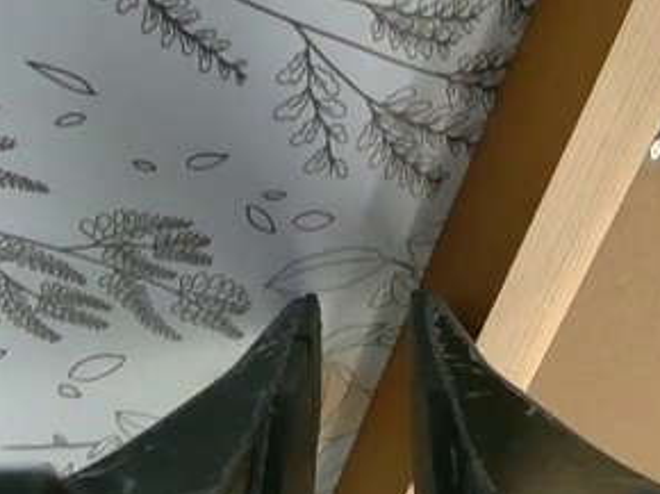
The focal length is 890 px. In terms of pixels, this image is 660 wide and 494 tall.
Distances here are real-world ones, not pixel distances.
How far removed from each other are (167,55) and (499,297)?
0.205 ft

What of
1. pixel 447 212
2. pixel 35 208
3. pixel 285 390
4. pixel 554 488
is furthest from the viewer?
pixel 447 212

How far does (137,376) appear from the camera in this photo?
0.151 meters

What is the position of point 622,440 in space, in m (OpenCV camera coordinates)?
(0.069, 0.045, 0.208)

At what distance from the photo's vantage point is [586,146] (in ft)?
0.424

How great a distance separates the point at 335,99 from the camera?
0.133 m

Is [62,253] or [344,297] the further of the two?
[344,297]

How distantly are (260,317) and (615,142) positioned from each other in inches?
2.54

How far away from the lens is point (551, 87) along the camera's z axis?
131 mm

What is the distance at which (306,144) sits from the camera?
136 mm

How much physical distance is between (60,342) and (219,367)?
0.027m

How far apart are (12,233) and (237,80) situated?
39 millimetres

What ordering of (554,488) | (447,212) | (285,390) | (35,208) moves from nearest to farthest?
1. (554,488)
2. (285,390)
3. (35,208)
4. (447,212)

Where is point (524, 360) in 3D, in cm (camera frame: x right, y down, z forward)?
(3.3, 1.9, 14.9)

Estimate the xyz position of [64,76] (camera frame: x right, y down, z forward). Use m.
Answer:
(-0.035, -0.023, 0.118)

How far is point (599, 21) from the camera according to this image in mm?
124

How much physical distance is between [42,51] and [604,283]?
0.116m

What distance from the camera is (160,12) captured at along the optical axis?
0.384ft

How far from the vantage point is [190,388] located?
0.157 metres

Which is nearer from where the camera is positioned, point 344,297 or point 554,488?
point 554,488

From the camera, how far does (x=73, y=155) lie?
0.125 metres

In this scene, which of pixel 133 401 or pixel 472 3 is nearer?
pixel 472 3

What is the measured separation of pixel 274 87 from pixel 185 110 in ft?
0.043
